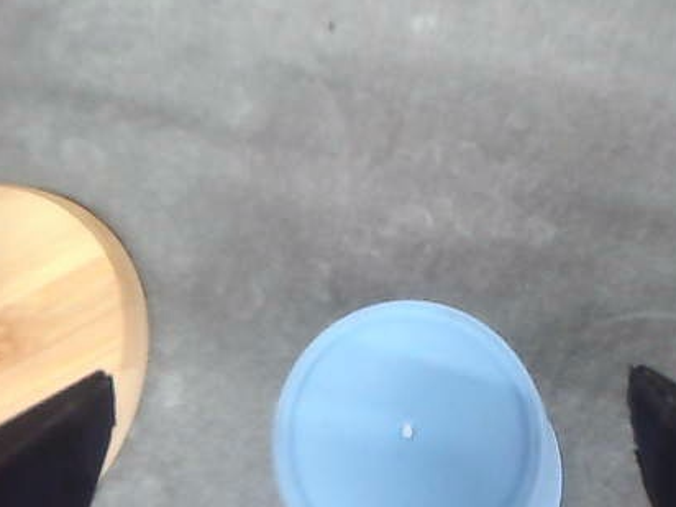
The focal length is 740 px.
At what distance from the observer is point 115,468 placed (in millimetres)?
271

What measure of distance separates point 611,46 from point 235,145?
159 mm

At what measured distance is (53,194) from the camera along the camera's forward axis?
313mm

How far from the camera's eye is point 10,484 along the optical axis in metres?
0.093

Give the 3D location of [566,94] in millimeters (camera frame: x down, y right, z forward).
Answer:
(-64, 92, 291)

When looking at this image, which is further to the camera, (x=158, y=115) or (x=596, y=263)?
(x=158, y=115)

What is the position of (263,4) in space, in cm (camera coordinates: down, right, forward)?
(-11.2, -3.3, 32.9)

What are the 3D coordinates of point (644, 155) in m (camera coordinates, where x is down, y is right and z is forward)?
(-0.038, 0.117, 0.277)

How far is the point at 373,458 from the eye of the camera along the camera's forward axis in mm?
153

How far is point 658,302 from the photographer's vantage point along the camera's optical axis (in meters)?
0.259

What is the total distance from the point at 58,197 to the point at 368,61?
0.139 metres

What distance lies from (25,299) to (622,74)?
0.809 ft

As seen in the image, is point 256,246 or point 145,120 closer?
point 256,246

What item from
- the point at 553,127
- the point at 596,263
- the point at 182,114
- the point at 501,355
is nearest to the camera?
the point at 501,355

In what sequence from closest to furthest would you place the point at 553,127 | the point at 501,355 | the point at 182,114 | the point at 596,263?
the point at 501,355 → the point at 596,263 → the point at 553,127 → the point at 182,114

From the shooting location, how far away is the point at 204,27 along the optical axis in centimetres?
33.0

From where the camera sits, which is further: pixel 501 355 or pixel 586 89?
pixel 586 89

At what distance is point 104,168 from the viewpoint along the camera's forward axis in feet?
1.030

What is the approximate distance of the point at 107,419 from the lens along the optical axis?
119mm

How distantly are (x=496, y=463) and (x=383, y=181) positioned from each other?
0.522 feet

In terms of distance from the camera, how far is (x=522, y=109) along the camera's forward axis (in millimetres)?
292

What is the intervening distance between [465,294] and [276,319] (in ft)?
0.232

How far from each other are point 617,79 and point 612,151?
3.3cm
